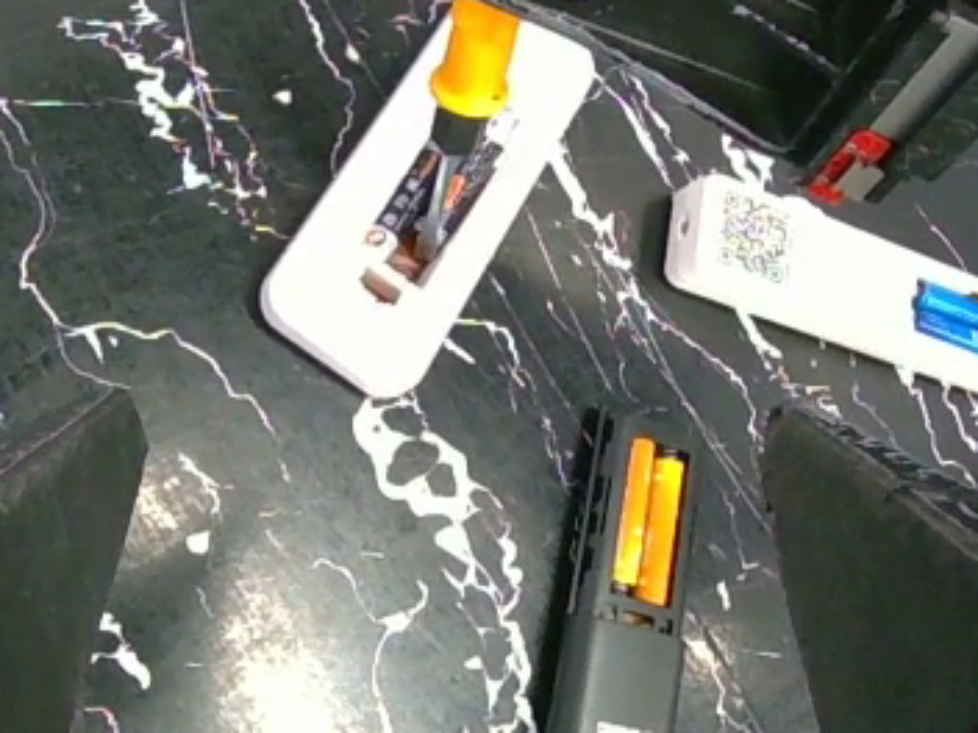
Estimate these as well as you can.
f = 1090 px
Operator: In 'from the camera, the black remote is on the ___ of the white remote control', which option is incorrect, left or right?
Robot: left
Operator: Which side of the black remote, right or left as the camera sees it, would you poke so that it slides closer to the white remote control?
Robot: right
